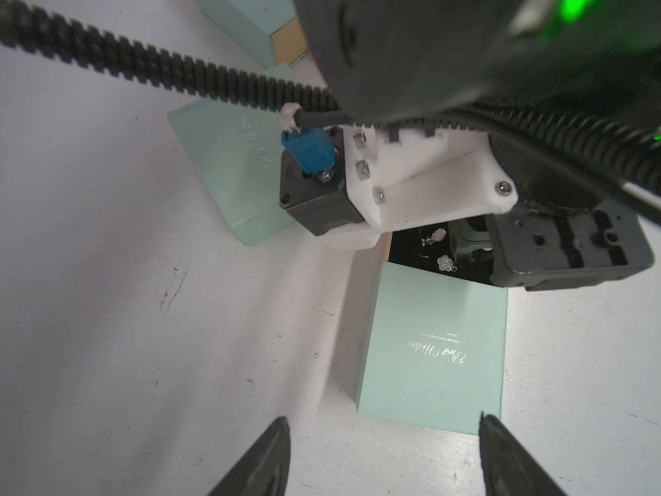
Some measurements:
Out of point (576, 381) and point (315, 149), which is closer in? point (315, 149)
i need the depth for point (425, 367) approximately 167 mm
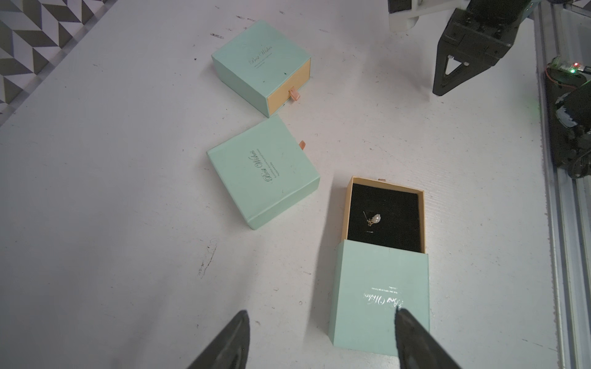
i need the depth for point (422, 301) approximately 201 mm
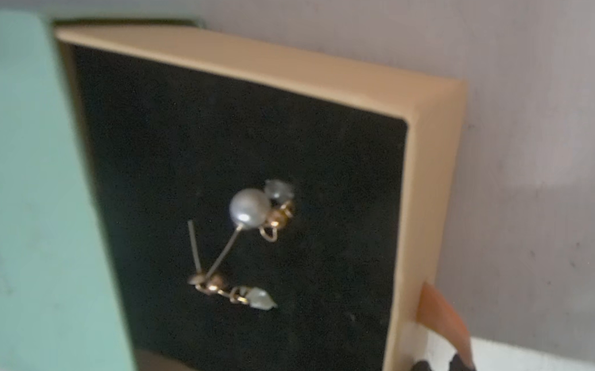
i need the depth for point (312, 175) approximately 98 mm
